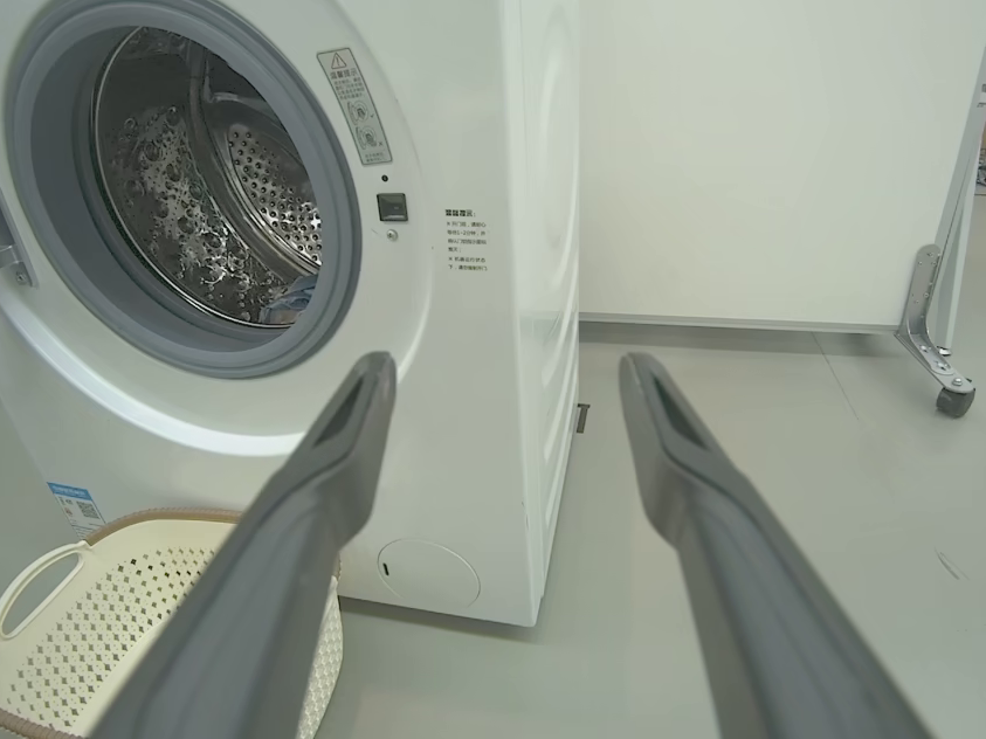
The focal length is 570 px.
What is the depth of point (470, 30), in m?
0.356
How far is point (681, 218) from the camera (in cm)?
102.2
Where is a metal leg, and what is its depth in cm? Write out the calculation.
Pixel: (956, 398)
Edge pixels: (913, 271), (946, 413)
Span in pixels = √((946 − 913)² + (413 − 271)²) = 146 px
Real span ≈ 25.2 cm
Distance from the camera = focal length × real span ÷ span in pixels = 570 × 25.2 ÷ 146 = 98.4 cm
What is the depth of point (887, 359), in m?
1.092
